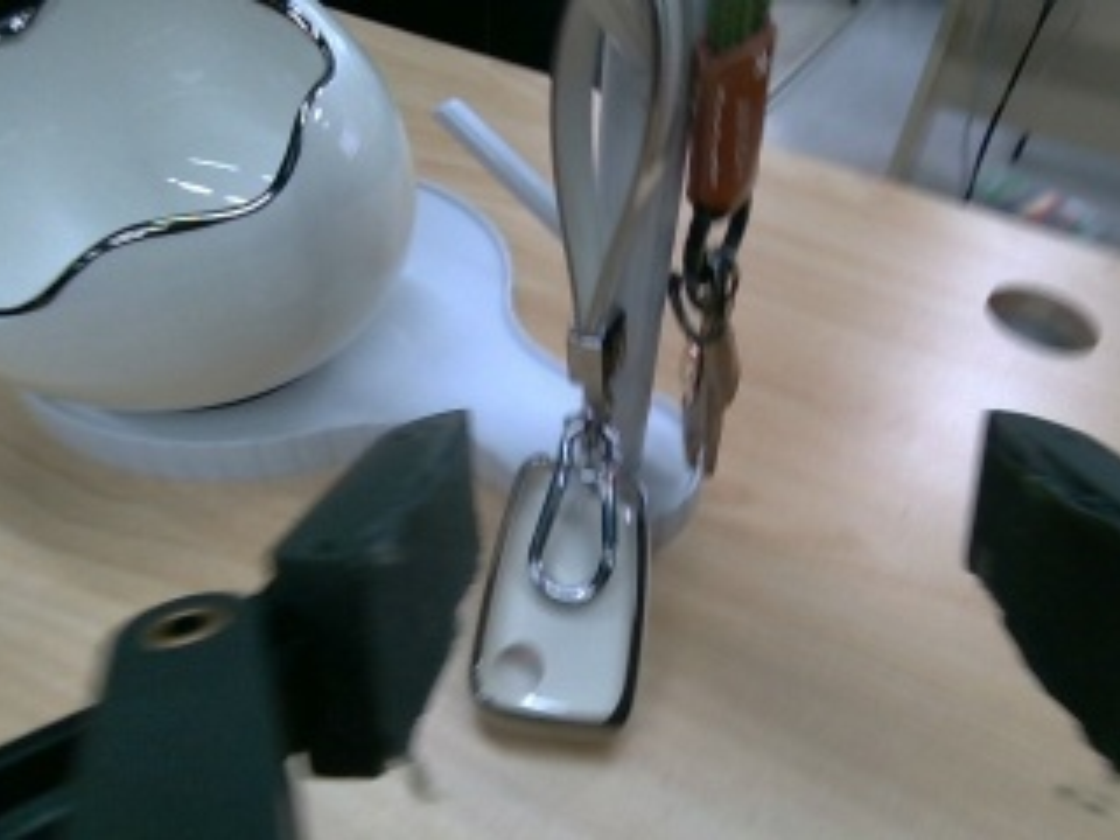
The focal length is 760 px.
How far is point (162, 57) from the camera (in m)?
0.236
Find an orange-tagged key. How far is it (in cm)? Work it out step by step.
Position in the image: (733, 71)
Edges: (723, 216), (736, 48)
Span in the image = √((736 - 723)² + (216 - 48)²) = 169 px
Physical span ≈ 3.4 cm
Distance = focal length × physical span / span in the image = 760 × 3.4 / 169 = 15.3 cm
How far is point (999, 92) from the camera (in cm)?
126.1
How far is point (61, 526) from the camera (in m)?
0.209
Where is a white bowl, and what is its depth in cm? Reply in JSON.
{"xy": [166, 166], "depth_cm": 24.7}
